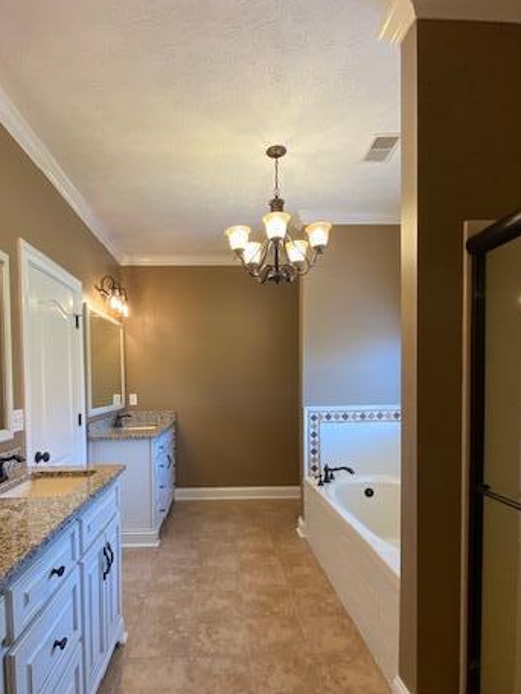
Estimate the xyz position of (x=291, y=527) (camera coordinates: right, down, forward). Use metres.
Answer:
(0.28, 1.67, 3.79)

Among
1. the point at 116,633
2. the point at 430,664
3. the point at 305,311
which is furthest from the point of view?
the point at 305,311

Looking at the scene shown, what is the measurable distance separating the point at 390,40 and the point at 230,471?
3933 millimetres

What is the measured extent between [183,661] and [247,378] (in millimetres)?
3183

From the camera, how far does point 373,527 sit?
10.5ft

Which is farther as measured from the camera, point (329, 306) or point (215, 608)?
point (329, 306)

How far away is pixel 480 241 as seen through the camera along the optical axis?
160 centimetres

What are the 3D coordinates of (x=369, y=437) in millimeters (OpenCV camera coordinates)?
(921, 801, 3690)

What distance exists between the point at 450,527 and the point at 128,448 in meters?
2.50

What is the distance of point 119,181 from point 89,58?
45.6 inches

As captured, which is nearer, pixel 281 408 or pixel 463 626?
pixel 463 626

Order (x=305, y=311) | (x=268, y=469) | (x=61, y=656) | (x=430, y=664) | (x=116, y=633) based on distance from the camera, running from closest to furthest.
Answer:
(x=61, y=656) < (x=430, y=664) < (x=116, y=633) < (x=305, y=311) < (x=268, y=469)

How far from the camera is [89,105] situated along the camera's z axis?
2174 millimetres

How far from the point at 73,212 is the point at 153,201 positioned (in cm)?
60

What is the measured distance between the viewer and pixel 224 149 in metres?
2.66

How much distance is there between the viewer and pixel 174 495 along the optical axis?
4519 millimetres

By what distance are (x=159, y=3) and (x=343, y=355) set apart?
8.79 feet

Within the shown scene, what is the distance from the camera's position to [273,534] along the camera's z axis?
11.8 feet

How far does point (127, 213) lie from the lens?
11.8 feet

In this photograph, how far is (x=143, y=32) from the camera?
178cm

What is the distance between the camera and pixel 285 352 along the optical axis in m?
4.90

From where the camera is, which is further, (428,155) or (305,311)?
(305,311)

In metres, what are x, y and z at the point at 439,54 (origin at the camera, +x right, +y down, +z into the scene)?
(0.64, -1.04, 1.75)
